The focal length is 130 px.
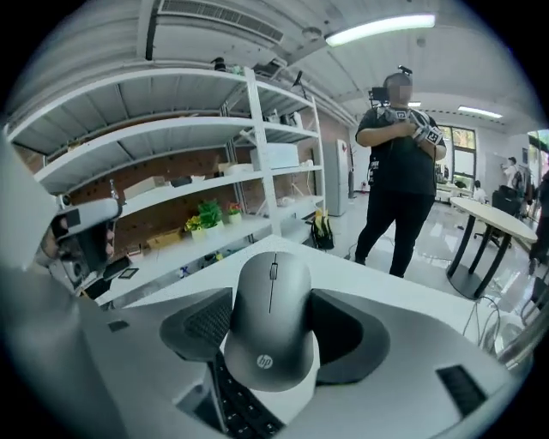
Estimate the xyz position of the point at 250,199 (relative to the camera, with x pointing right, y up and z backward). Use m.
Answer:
(-0.284, 0.337, -1.710)

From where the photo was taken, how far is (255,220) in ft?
3.932

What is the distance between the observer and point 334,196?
2.379 m

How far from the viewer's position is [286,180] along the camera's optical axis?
2068mm

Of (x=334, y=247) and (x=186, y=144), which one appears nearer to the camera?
(x=186, y=144)

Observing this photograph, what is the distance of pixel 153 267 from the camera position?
685mm

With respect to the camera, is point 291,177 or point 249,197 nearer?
point 249,197

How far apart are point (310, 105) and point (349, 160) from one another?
2.821 m

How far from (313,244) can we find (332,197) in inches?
50.46

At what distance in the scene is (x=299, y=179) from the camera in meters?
2.292

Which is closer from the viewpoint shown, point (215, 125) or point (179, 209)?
point (215, 125)

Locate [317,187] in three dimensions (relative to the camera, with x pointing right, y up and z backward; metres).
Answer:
(0.960, 0.779, -2.581)

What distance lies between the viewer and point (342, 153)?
2.106 m

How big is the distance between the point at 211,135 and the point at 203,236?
2.741 ft

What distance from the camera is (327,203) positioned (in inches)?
100.45

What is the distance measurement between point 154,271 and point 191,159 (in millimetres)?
1093

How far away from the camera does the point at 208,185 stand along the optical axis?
2.448ft

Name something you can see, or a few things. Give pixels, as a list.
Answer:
- computer mouse [273,321]
